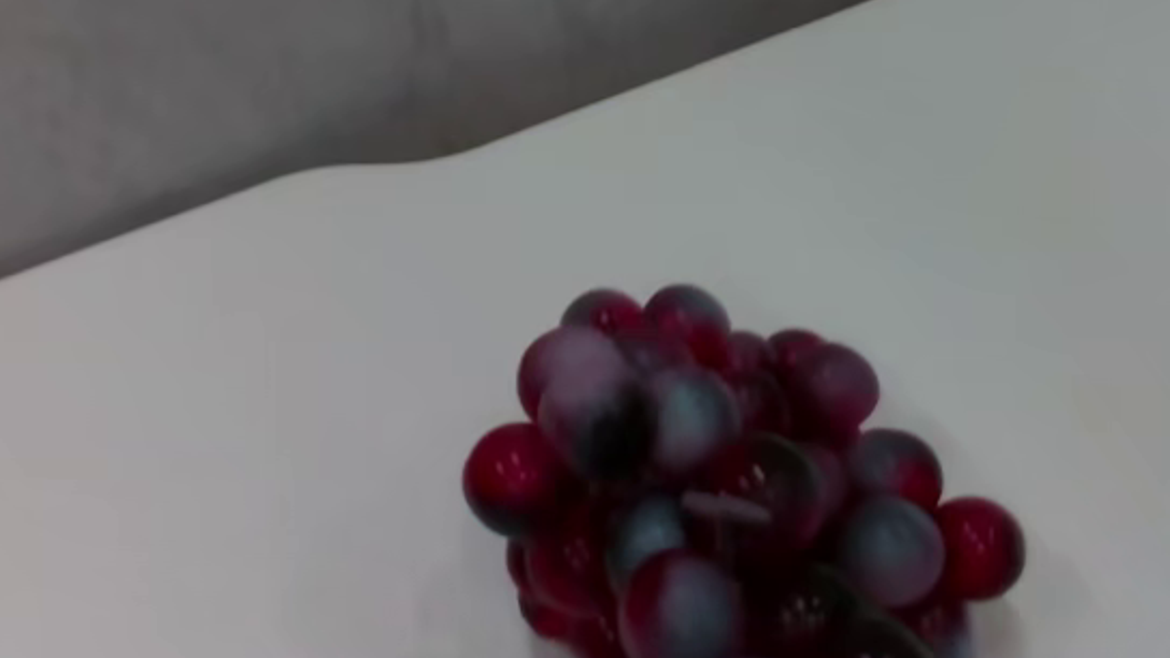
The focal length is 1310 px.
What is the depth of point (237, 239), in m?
0.40
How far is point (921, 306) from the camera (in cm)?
31.9
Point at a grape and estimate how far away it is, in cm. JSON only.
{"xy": [986, 547], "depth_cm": 23.2}
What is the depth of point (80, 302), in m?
0.39
